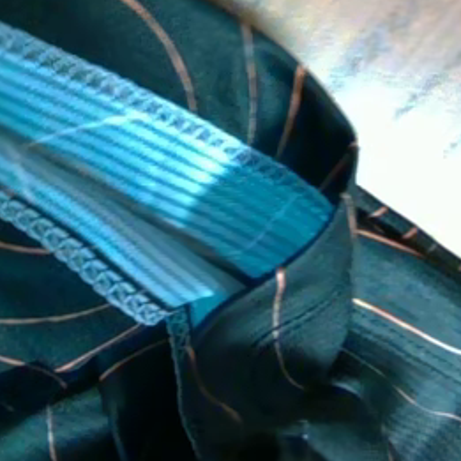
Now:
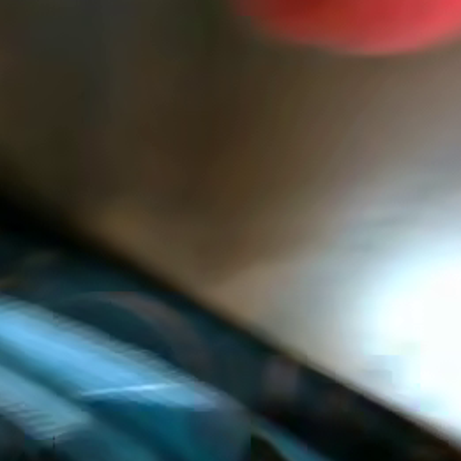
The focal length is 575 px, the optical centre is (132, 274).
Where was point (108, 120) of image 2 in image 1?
out of view
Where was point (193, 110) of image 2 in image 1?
out of view
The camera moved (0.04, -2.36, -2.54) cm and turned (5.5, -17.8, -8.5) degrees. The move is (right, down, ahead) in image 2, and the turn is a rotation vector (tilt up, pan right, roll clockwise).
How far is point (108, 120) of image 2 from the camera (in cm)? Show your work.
In image 1: out of view, so can't triangulate
Depth by eye ~ 11.4 cm
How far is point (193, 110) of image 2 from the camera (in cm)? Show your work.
In image 1: out of view, so can't triangulate
Depth by eye ~ 10.9 cm
